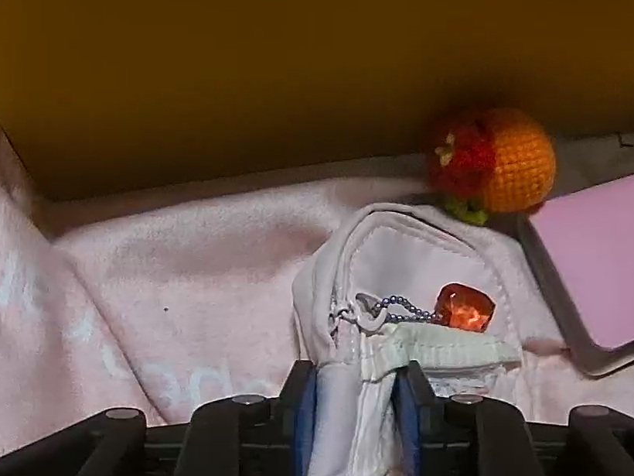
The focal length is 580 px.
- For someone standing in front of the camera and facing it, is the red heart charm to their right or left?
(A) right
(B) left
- B
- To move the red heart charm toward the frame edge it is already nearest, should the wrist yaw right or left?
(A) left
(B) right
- A
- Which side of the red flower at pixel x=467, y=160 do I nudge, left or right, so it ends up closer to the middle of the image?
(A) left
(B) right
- B
